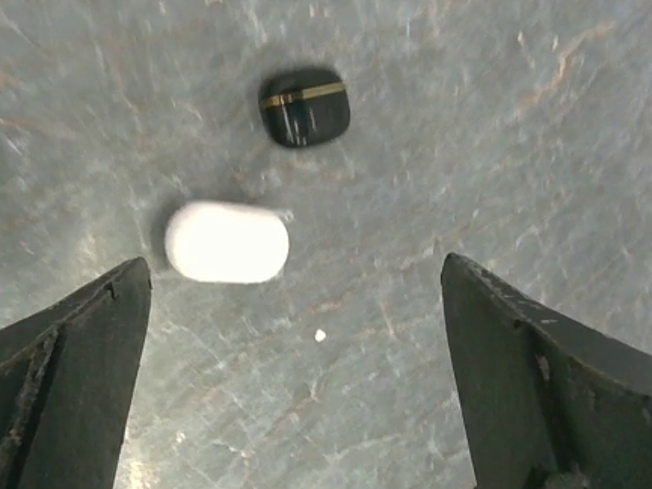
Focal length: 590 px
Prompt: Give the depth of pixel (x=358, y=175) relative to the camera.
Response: 37 cm

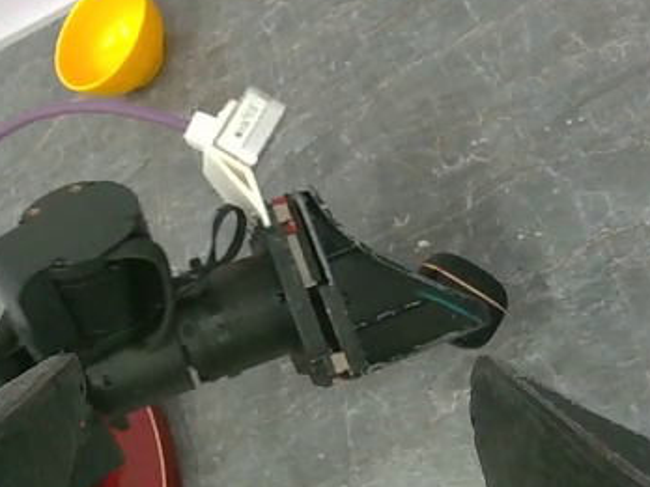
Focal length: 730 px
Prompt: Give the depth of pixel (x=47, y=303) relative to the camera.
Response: 30 cm

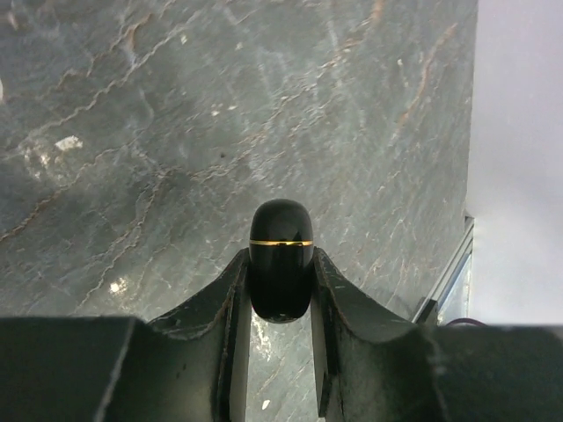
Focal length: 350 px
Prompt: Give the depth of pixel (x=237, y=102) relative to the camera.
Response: 17 cm

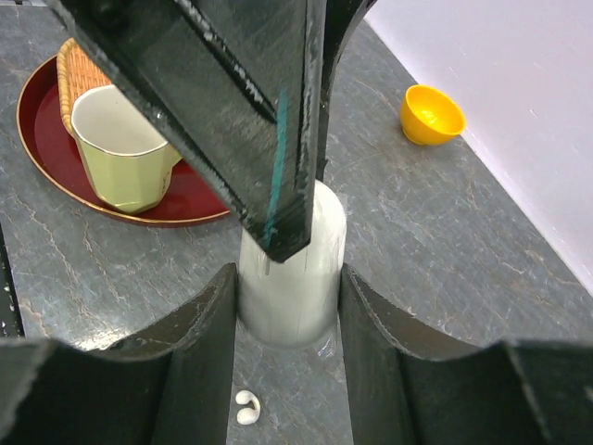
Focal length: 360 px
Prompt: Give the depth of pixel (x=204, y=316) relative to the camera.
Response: 9 cm

